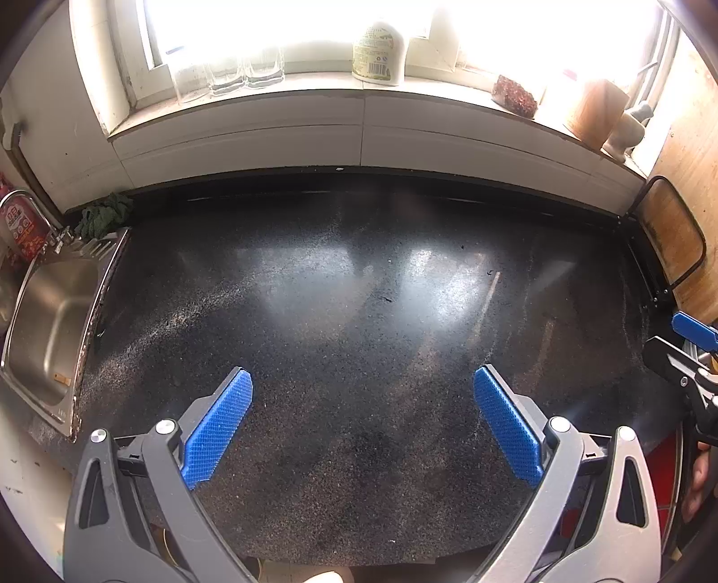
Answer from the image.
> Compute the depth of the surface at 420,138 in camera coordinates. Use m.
0.363 m from the camera.
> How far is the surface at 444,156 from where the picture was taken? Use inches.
It's roughly 15.3 in from the lens.
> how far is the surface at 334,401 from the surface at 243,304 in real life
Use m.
Around 0.164 m, point to point.
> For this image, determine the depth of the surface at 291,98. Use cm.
Around 29.9 cm.
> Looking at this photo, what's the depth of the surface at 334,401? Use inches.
Looks like 10.8 in.
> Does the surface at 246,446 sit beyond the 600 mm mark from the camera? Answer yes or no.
no
